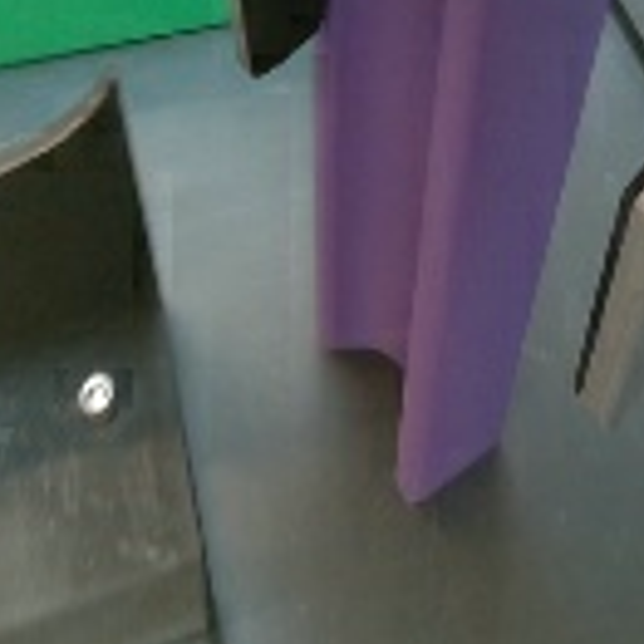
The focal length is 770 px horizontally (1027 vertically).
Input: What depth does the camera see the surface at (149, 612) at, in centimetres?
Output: 20.5 centimetres.
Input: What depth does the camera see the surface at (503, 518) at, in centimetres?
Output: 22.5 centimetres.
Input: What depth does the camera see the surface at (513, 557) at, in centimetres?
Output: 21.9 centimetres.
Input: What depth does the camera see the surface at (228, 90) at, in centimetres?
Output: 31.0 centimetres.
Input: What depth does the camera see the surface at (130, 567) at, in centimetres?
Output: 21.2 centimetres.
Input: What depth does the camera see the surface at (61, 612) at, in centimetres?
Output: 20.7 centimetres.
